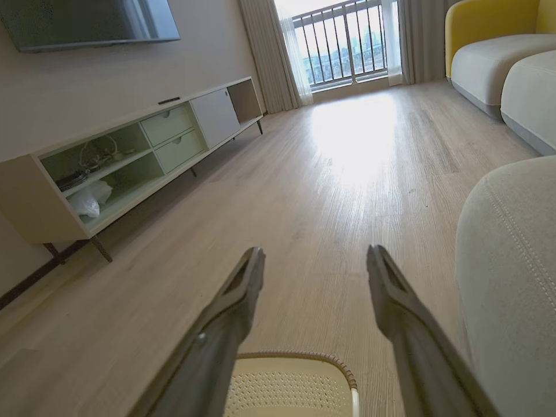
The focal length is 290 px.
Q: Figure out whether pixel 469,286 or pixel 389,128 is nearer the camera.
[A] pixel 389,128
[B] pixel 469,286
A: B
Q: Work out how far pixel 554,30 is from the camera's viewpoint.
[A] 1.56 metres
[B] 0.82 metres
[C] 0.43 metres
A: A
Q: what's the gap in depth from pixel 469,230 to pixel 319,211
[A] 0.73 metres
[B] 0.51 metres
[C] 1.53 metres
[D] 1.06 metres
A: A
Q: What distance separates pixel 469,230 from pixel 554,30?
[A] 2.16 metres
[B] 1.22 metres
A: A
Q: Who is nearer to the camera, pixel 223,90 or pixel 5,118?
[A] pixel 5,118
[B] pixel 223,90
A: A
